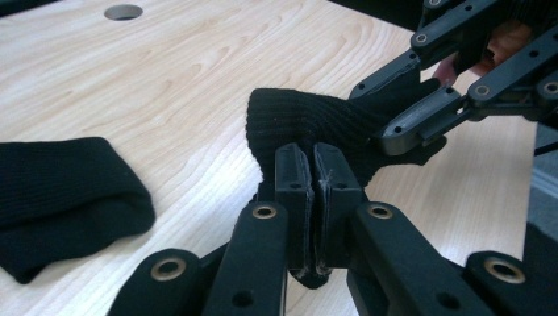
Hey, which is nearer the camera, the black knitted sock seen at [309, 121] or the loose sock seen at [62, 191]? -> Pretty sure it's the black knitted sock.
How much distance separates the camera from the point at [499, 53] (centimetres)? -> 16.2 centimetres or so.
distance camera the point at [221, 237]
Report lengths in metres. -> Close to 0.202 metres.
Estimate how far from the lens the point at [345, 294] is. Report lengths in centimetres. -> It's 18.5 centimetres away.
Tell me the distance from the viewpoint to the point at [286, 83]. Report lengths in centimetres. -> 32.1 centimetres or so.
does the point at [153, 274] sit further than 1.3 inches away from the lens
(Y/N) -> Y
